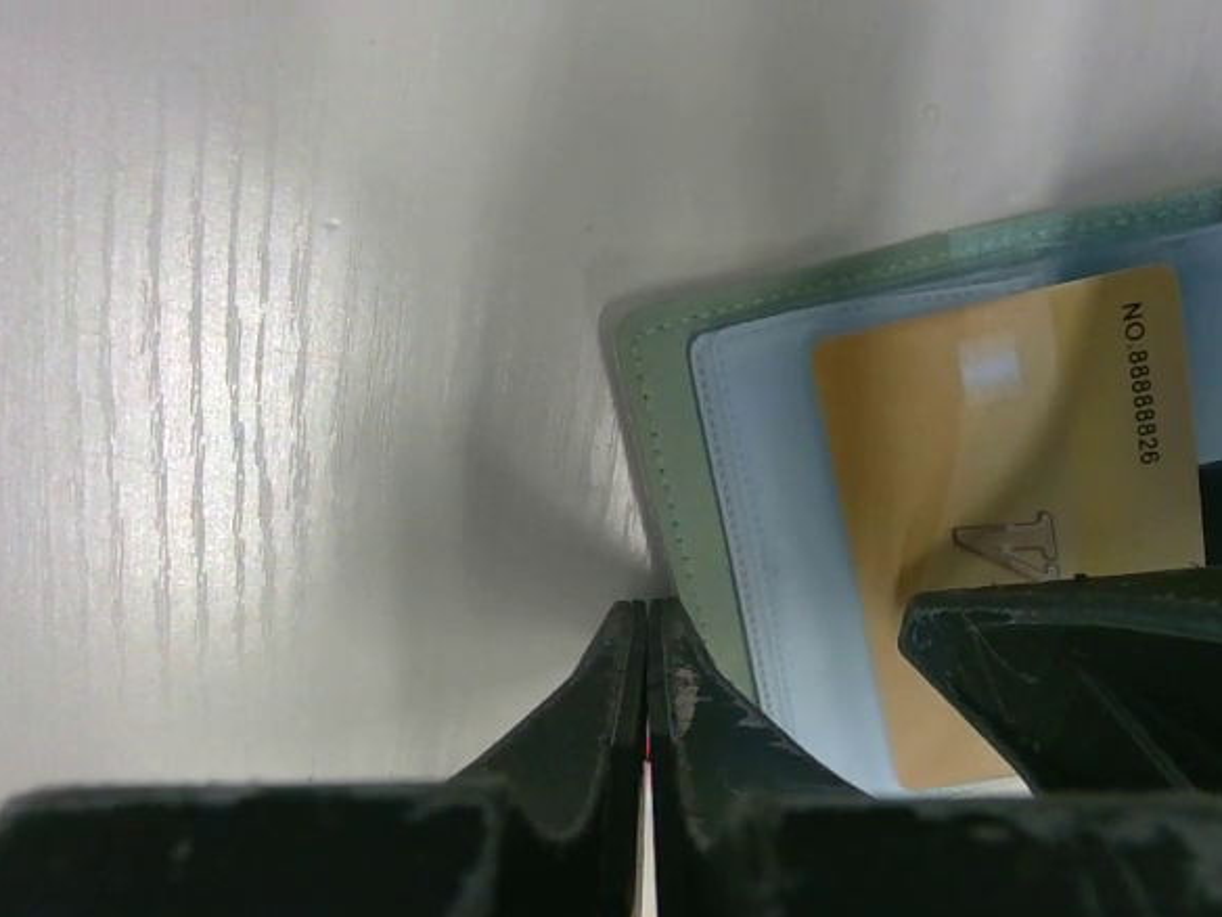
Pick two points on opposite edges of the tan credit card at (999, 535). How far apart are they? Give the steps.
Actual size ≈ 5.4 cm
Edges: (856, 565), (1198, 495)
Size in pixels = sqrt((1198 - 856)^2 + (565 - 495)^2) = 349 px
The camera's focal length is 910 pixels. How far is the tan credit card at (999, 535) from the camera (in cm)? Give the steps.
Depth = focal length * actual size / size in pixels = 910 * 5.4 / 349 = 14.1 cm
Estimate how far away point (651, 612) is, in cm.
13.6
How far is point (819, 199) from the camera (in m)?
0.14
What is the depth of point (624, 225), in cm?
13.5
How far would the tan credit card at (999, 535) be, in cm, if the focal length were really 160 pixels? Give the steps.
Depth = focal length * actual size / size in pixels = 160 * 5.4 / 349 = 2.5 cm
